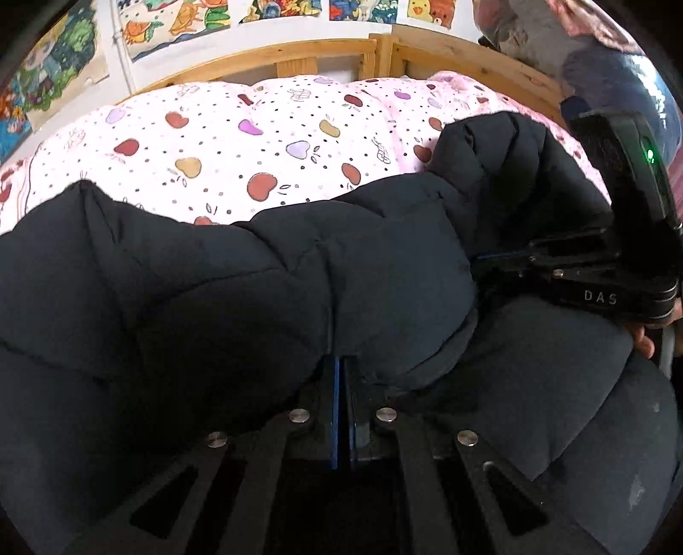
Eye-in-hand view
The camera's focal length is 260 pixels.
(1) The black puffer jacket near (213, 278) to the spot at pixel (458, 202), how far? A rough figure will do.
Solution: ~0.15 m
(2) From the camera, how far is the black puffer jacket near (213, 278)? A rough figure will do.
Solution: ~0.09 m
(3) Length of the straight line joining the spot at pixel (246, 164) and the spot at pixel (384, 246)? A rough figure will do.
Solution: ~0.10 m
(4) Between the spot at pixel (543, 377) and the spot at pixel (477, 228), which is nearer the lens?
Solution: the spot at pixel (543, 377)
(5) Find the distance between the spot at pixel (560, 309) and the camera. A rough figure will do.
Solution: ~0.10 m
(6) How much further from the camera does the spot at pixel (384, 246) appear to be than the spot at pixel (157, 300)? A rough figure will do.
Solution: ~0.04 m
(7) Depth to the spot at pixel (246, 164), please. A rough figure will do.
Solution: ~0.15 m
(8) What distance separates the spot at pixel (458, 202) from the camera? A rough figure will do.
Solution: ~0.16 m
